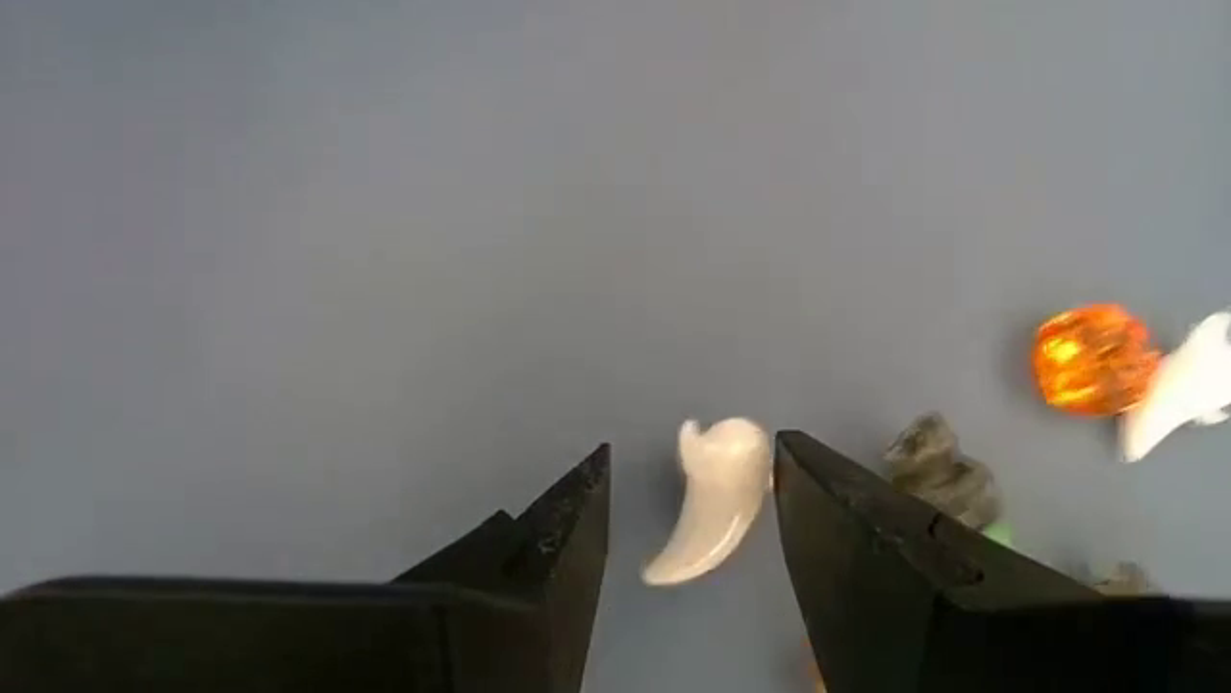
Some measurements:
Can the hand, opened 0.5 inches, get around the orange translucent trinket?
=> no
